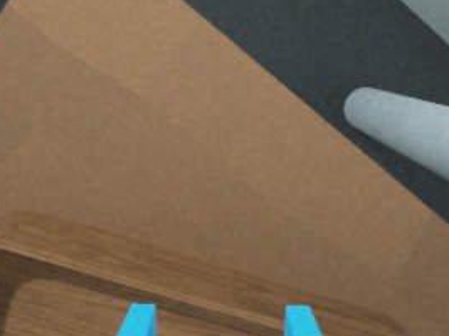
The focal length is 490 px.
Looking through the camera, the spot at pixel (85, 180) is about thirty centimetres away.
From the lens, the spot at pixel (56, 46) is about twenty-eight centimetres away.
Measured from the camera, the spot at pixel (347, 123) is one hundred eight centimetres away.
The z-distance from the camera to the spot at pixel (172, 284) is twenty-six centimetres.
The z-distance from the camera to the spot at pixel (165, 19) is twenty-seven centimetres.
The camera is separated from the spot at pixel (175, 47) by twenty-eight centimetres.
Measured in 3D, the distance from the spot at pixel (175, 47) to the spot at pixel (56, 46) is seven centimetres.
